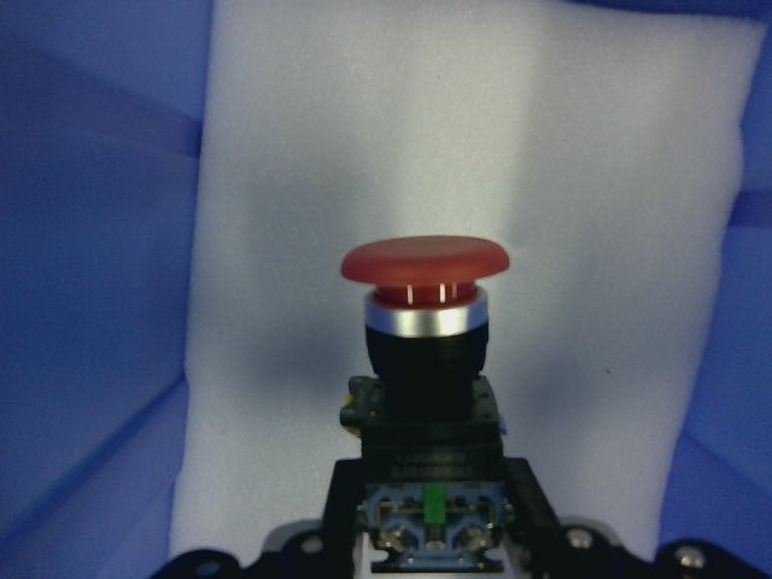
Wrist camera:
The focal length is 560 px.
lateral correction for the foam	right
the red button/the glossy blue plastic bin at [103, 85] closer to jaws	the red button
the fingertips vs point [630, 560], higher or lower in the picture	higher
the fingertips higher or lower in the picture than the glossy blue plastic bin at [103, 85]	lower
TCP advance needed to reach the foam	3.1 cm
